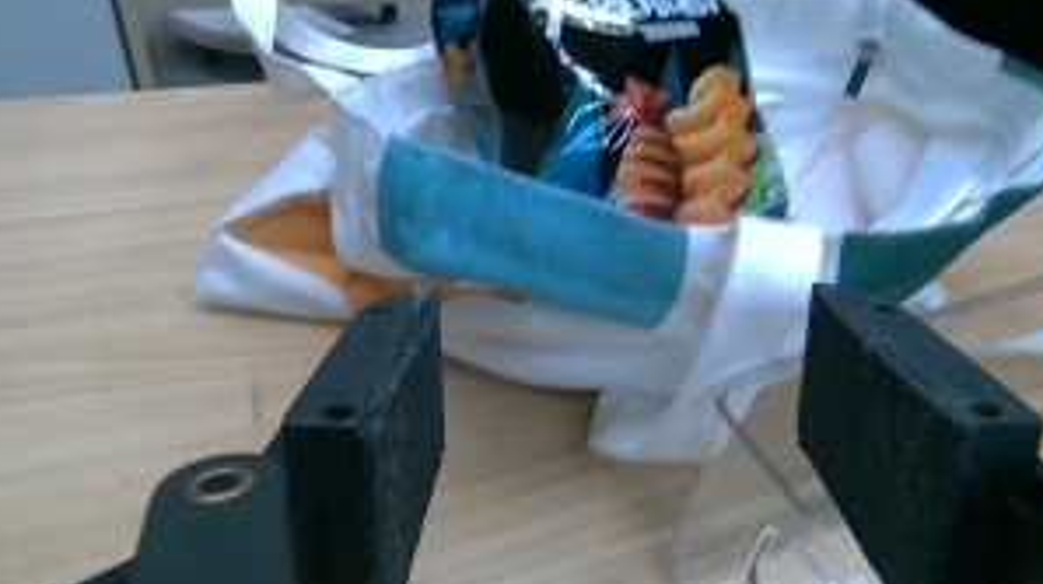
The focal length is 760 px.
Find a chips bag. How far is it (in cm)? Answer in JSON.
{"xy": [586, 22], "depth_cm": 27.6}
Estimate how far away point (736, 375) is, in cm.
20.4
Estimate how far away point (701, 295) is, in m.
0.210
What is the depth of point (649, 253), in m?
0.205
